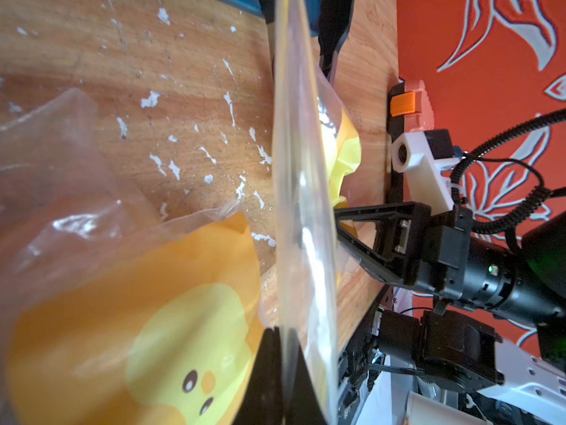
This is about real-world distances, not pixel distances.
The vector from pixel (x=494, y=254) to pixel (x=370, y=142) has a length of 22.5cm.
Along the camera's viewing axis, pixel (x=160, y=42) is 12.4cm out.
The actual distance between pixel (x=166, y=34) and pixel (x=160, y=42) is close to 0.7cm.
Pixel (x=474, y=61) is at a depth of 48.9cm.
